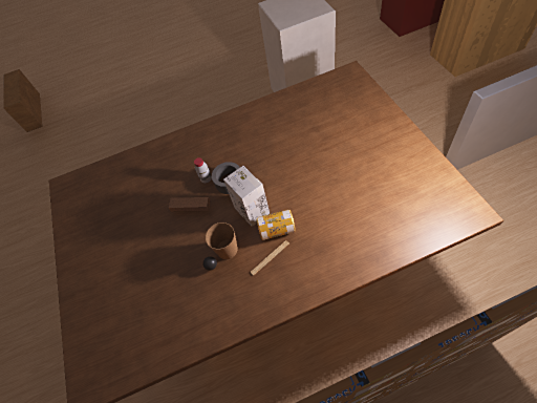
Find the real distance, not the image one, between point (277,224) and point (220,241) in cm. 20.0 centimetres.
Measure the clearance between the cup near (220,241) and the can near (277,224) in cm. 7.4 centimetres.
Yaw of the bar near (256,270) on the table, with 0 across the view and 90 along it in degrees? 42°.
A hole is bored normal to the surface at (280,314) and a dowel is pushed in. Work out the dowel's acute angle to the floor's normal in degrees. 0°.
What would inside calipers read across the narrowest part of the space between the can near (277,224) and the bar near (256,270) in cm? 1.9 centimetres.
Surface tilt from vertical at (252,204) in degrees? 0°.
